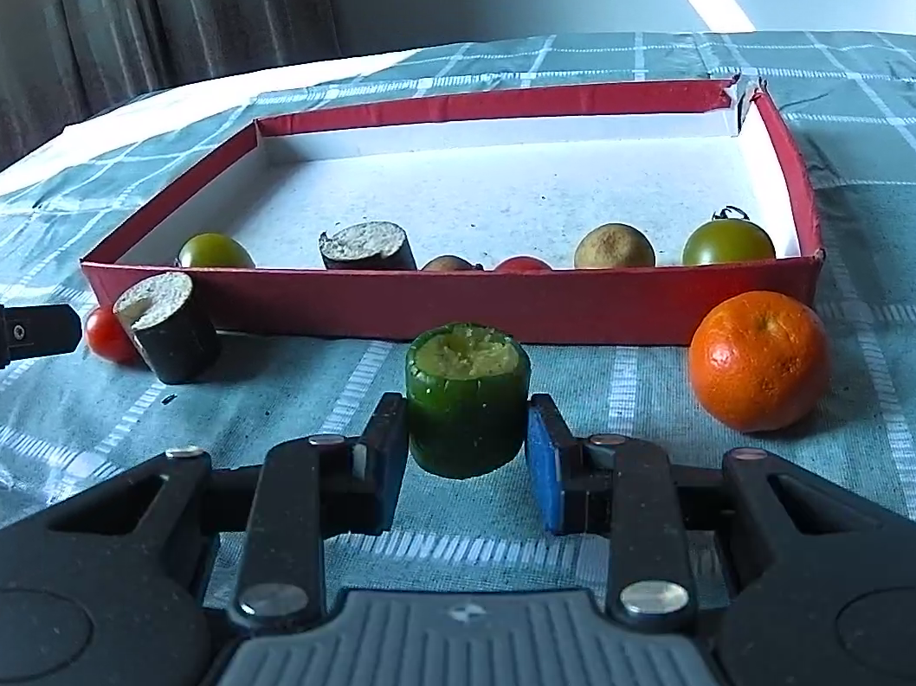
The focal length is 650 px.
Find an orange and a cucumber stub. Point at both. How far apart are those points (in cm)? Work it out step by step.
Orange: at (757, 355), depth ≈ 15.9 cm
Cucumber stub: at (464, 375), depth ≈ 12.9 cm
Offset in the image plane ≈ 7.8 cm
Depth offset = 15.9 - 12.9 = 3.0 cm
Distance = sqrt(offset in the image plane^2 + depth offset^2) = sqrt(7.8^2 + 3.0^2) = 8.4 cm
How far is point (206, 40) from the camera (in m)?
1.06
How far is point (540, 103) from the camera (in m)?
0.36
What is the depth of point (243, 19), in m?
1.21
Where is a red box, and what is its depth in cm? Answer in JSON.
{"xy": [522, 172], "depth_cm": 34.2}
